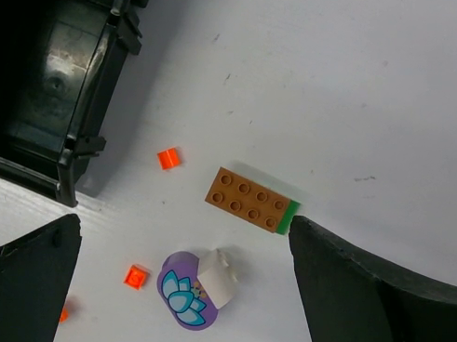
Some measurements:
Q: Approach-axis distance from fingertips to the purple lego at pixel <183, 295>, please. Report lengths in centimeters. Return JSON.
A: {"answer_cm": 3.9}
